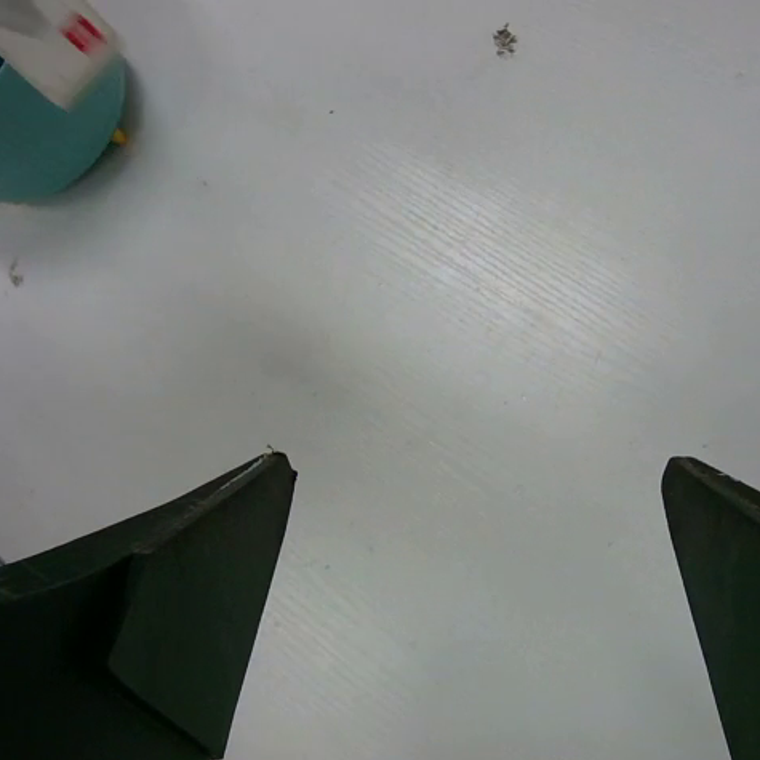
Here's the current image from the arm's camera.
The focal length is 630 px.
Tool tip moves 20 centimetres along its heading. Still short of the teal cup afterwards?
Yes
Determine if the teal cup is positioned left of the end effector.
Yes
